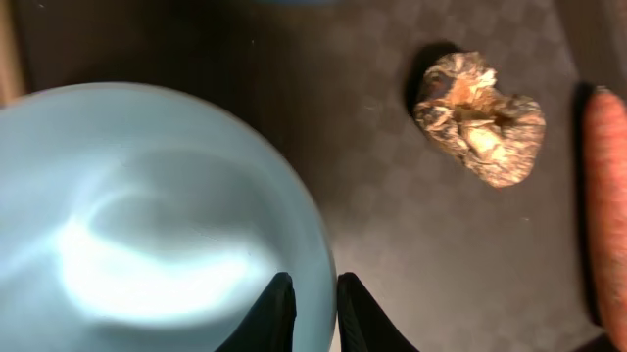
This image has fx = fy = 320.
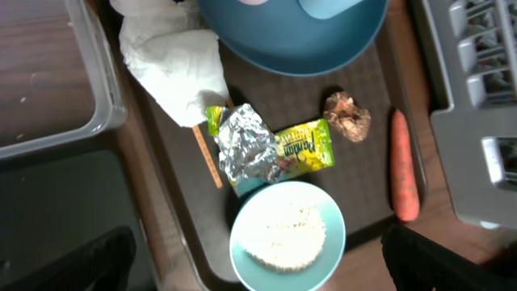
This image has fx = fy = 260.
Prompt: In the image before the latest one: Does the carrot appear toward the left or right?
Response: right

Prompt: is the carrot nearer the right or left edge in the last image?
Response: right

